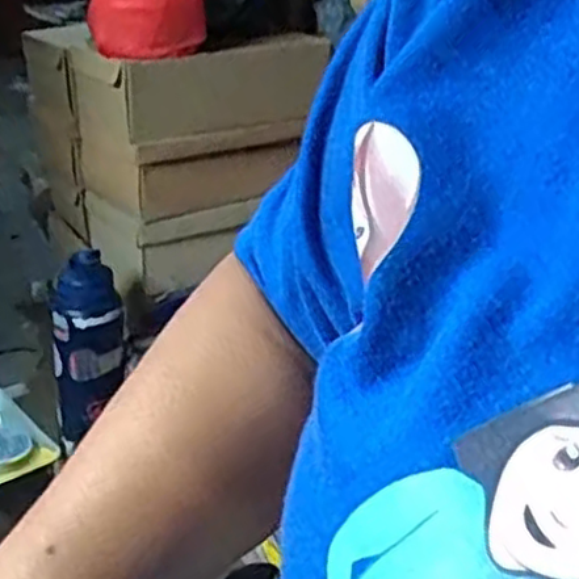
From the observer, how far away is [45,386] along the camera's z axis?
1350mm

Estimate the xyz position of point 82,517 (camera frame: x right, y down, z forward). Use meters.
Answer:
(-0.074, 0.081, 0.309)

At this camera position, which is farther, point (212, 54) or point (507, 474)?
point (212, 54)

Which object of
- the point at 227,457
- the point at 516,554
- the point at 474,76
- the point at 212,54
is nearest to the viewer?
the point at 516,554

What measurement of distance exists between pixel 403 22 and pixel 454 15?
0.085ft

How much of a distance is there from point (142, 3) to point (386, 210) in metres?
0.926

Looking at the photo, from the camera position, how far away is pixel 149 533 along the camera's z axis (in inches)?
12.24

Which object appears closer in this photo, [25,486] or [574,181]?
[574,181]

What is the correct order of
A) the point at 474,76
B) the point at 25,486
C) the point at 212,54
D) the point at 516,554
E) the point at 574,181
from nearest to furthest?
the point at 516,554 < the point at 574,181 < the point at 474,76 < the point at 25,486 < the point at 212,54

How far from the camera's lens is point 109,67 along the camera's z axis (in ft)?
3.441

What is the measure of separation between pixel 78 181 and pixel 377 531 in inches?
44.75

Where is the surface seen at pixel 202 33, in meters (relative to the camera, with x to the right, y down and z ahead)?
(-0.110, -0.325, 1.101)

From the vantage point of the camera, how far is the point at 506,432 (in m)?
0.170

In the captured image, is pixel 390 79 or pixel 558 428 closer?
pixel 558 428

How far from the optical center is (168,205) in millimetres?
1134

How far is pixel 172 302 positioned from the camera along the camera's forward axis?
46.35 inches

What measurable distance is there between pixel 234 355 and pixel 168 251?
842mm

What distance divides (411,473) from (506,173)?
0.069m

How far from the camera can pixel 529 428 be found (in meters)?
0.168

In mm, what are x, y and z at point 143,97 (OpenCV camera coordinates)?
(-179, -236, 1064)

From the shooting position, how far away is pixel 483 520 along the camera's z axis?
161mm

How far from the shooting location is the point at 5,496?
31.64 inches

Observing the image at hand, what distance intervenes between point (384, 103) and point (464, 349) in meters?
0.067
